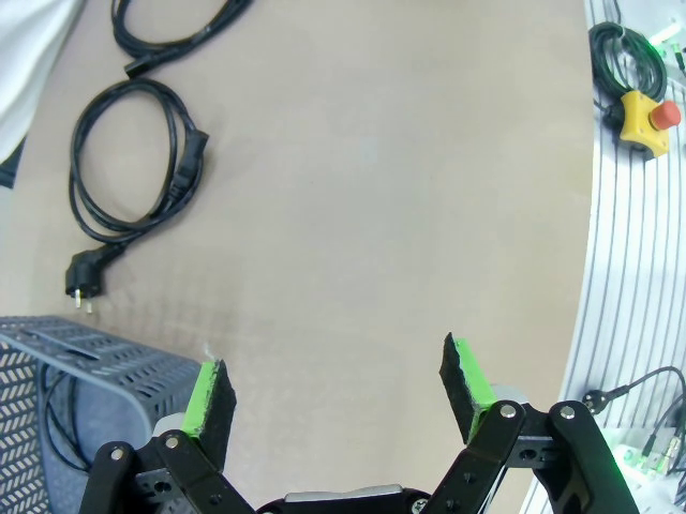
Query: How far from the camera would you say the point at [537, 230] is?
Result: 12.2 in
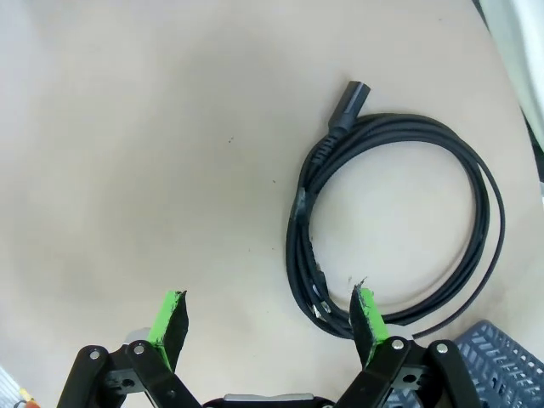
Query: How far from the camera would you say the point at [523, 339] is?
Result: 10.2 in
